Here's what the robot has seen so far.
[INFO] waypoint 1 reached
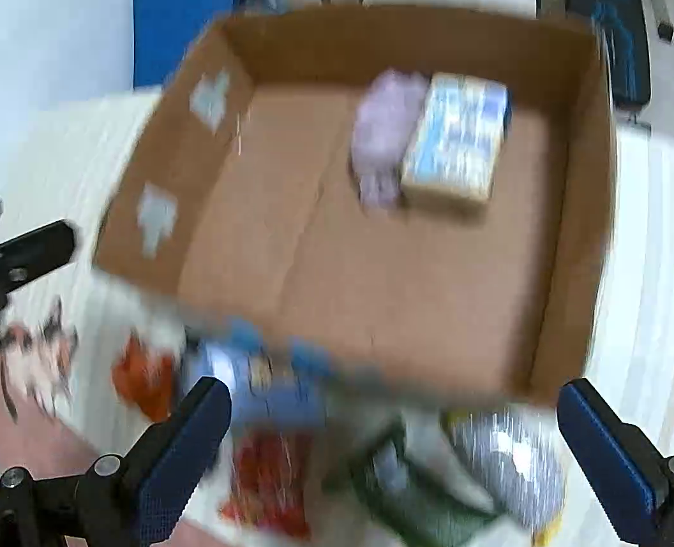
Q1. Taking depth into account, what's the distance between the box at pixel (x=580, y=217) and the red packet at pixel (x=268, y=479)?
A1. 279 mm

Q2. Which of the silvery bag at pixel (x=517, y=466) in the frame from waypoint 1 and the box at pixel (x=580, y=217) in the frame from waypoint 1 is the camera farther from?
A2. the silvery bag

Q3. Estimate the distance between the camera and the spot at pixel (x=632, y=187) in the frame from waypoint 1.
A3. 242 mm

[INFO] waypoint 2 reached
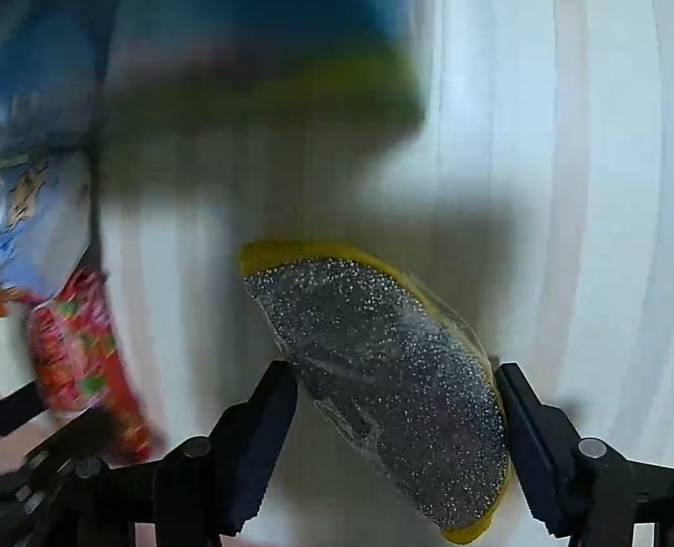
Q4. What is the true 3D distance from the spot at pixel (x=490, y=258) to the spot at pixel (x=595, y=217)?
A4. 36 mm

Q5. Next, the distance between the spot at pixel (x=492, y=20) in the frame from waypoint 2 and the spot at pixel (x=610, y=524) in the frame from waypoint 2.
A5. 130 mm

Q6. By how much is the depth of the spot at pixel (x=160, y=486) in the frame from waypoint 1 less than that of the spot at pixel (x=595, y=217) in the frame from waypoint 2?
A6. 27 mm

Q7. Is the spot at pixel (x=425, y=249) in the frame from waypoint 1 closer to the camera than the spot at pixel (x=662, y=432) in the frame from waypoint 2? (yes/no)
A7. no

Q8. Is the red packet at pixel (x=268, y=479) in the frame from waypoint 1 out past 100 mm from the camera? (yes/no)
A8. yes

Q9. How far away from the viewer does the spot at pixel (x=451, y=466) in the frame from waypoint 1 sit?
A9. 248 mm

